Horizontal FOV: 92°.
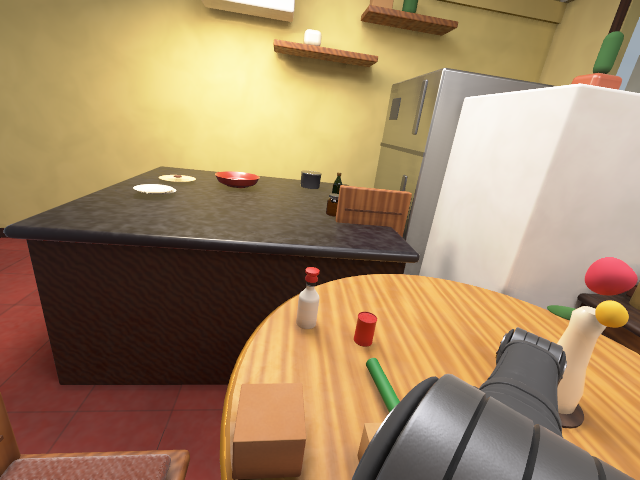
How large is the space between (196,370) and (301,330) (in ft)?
3.299

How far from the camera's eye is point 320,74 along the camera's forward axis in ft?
9.634

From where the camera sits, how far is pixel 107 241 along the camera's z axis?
52.48 inches

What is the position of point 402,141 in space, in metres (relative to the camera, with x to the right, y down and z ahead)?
(0.642, -0.767, 2.407)

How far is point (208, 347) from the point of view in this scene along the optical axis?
1.646 metres

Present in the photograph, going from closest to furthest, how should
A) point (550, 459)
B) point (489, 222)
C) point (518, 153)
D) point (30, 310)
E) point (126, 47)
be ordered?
point (550, 459)
point (518, 153)
point (489, 222)
point (30, 310)
point (126, 47)

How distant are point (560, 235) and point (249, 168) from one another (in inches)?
103.82

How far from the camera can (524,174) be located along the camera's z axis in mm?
1384

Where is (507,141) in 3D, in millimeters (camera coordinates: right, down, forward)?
(911, -479, 1501)

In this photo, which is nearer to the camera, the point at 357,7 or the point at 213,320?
the point at 213,320

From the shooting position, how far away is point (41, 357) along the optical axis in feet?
5.855

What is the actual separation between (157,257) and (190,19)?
2.365 metres

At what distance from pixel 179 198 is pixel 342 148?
181.6cm

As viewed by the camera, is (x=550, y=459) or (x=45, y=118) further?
(x=45, y=118)

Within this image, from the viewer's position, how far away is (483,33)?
2969 millimetres

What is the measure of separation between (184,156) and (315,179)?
1.397 metres

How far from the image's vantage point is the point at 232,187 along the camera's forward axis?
2422mm

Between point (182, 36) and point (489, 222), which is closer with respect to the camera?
point (489, 222)

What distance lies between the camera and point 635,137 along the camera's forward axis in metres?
1.254

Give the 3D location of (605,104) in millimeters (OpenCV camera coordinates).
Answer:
(1100, -522, 1191)

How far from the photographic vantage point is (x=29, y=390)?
62.25 inches

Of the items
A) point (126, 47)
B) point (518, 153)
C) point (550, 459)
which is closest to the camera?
point (550, 459)

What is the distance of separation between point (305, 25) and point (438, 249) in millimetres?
2311
